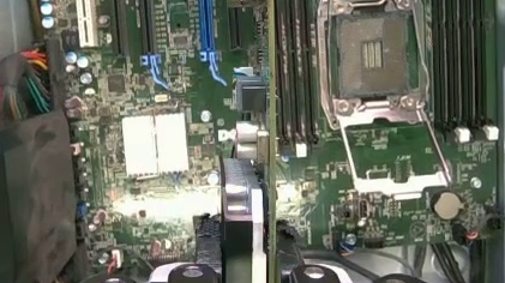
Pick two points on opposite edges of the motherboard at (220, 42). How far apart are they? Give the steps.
Real size ≈ 30.1 cm
Edge pixels: (66, 56), (492, 19)
Size in pixels = √((492 − 66)² + (56 − 19)²) = 428 px
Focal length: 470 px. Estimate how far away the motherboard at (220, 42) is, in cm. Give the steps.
Depth = focal length × real size ÷ size in pixels = 470 × 30.1 ÷ 428 = 33.1 cm
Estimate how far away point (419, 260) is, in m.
0.364
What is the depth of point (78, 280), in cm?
33.1
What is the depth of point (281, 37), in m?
0.332
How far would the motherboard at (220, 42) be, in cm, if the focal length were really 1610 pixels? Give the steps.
Depth = focal length × real size ÷ size in pixels = 1610 × 30.1 ÷ 428 = 113.2 cm
